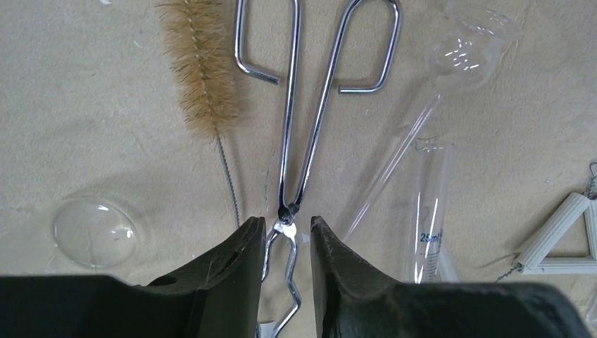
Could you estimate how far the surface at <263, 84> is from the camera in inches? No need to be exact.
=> It's roughly 6 inches from the lens.
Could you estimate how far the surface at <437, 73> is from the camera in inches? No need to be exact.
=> It's roughly 6 inches from the lens.
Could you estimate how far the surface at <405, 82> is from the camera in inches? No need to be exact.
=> It's roughly 6 inches from the lens.
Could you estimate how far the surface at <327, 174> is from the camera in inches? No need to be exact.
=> It's roughly 7 inches from the lens.
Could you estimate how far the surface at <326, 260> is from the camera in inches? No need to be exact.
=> It's roughly 4 inches from the lens.
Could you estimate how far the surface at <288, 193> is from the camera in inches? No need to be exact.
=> It's roughly 7 inches from the lens.
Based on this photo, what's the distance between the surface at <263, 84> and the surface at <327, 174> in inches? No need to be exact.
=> I get 2 inches.
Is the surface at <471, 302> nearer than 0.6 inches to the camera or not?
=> no
